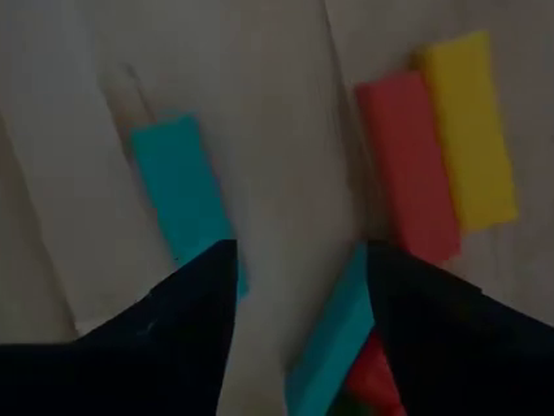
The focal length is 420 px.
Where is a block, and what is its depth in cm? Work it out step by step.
Location: (457, 66)
Edge pixels: (451, 40), (496, 222)
Apparent span = √((496 − 451)² + (222 − 40)²) = 187 px
True span ≈ 7.3 cm
Depth = focal length × true span / apparent span = 420 × 7.3 / 187 = 16.4 cm
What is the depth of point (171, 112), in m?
0.170
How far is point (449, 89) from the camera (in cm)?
15.9
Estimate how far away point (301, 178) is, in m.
0.177
